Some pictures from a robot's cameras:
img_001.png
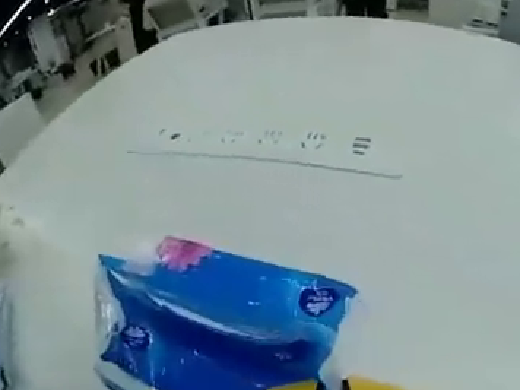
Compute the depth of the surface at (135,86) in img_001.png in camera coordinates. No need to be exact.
551 mm
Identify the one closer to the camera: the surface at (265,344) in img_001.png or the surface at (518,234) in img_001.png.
the surface at (265,344) in img_001.png
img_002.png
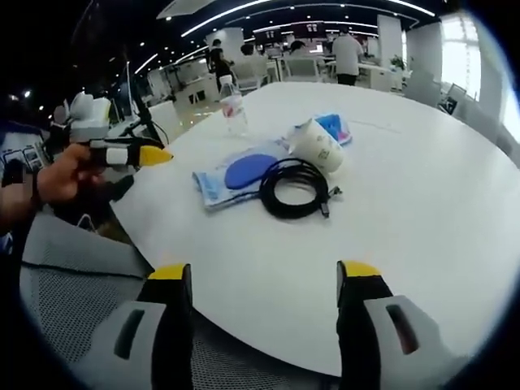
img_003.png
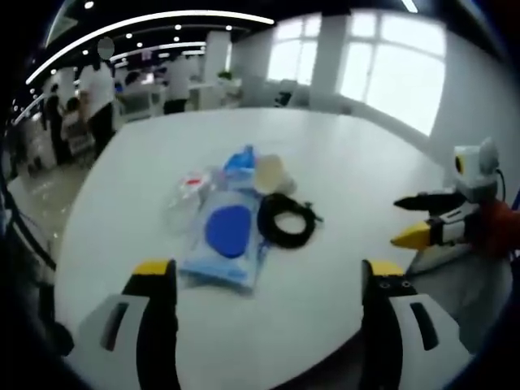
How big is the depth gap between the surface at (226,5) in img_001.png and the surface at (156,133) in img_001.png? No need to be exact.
2709 mm
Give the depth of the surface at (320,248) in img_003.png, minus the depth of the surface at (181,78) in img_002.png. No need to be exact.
-3767 mm
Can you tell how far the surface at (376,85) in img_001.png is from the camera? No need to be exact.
335 mm
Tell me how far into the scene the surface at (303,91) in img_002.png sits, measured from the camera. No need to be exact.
750 mm
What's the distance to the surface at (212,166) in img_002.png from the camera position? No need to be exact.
382 mm
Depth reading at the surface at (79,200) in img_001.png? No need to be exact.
299 mm
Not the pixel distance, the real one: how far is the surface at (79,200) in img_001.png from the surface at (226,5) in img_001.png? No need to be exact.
3529 mm
